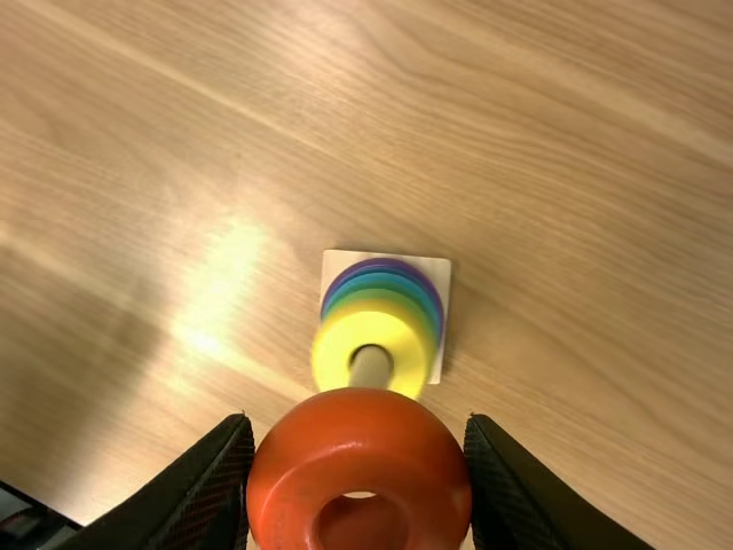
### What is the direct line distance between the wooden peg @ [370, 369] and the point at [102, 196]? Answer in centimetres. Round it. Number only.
26

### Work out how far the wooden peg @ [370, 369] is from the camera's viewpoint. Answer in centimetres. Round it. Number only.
17

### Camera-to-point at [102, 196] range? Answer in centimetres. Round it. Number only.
32

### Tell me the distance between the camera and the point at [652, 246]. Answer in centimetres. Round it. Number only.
29

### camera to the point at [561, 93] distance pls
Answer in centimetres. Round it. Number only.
29

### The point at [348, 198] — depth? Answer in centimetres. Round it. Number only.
31

